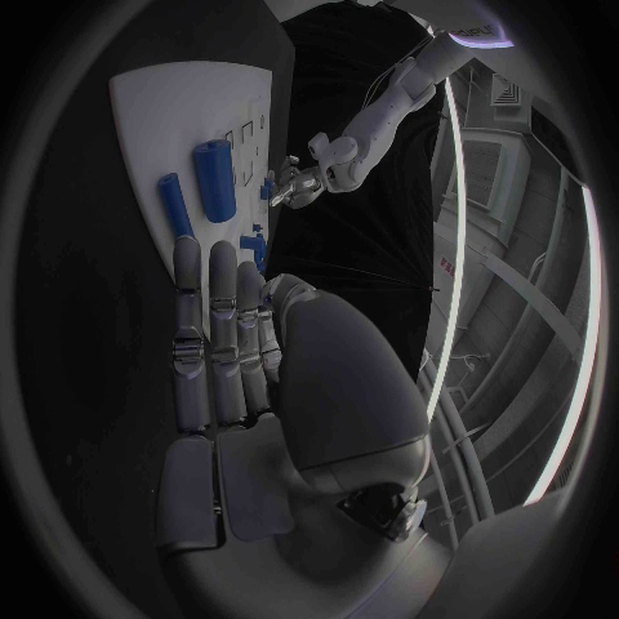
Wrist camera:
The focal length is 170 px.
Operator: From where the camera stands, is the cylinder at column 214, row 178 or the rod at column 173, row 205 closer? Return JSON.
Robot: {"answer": "rod"}
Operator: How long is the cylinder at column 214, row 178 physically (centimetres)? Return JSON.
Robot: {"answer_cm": 6.2}
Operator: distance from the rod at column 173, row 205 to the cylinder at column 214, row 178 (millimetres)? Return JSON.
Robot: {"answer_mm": 54}
